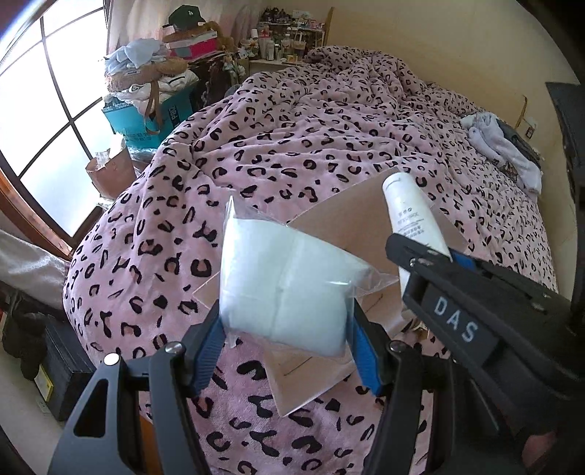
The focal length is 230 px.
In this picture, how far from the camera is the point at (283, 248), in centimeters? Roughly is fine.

11 centimeters.

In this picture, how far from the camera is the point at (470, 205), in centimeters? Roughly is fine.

44 centimeters.

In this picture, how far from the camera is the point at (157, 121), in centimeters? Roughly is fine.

73 centimeters.

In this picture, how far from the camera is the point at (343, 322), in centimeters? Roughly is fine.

10 centimeters.

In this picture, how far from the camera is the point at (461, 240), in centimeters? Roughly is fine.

15 centimeters.

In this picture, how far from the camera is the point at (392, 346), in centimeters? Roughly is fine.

7 centimeters.

